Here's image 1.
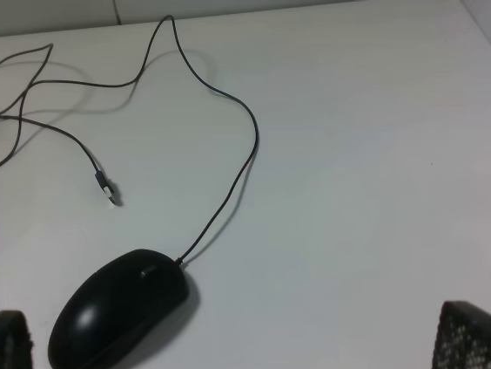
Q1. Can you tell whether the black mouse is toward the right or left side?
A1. left

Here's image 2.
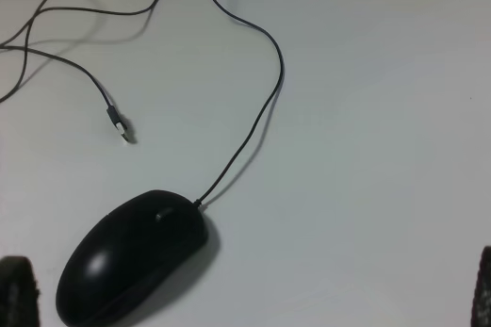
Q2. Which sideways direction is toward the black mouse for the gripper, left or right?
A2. left

